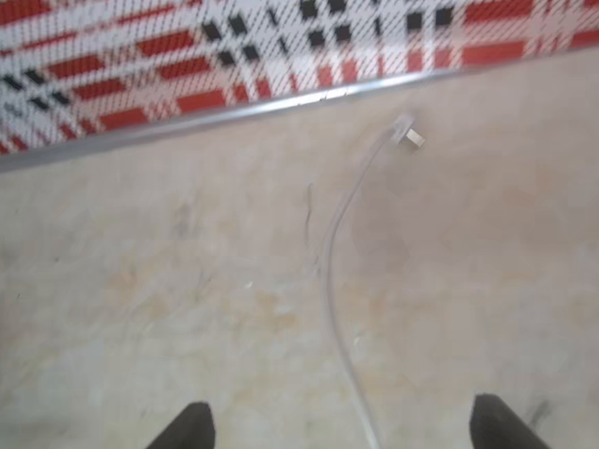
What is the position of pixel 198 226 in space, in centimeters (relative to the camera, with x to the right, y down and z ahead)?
(-10.1, 0.2, 37.6)

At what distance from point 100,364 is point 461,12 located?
482 millimetres

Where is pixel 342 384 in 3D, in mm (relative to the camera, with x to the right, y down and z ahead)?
(34, 116, 267)

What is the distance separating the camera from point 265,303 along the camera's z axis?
315 millimetres

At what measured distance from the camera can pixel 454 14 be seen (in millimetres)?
359

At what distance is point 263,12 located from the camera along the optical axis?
377 mm

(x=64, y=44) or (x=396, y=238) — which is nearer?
(x=396, y=238)

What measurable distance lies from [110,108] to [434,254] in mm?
451

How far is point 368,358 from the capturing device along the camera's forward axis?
0.269 metres

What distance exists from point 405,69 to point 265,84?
6.84 inches

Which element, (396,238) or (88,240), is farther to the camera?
(88,240)

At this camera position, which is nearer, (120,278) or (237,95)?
(120,278)

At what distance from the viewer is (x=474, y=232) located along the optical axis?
0.285m

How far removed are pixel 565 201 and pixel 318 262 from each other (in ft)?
0.718

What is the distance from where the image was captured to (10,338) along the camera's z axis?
0.382 m

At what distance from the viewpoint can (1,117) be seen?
0.508 m

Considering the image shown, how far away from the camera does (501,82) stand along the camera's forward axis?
0.343m
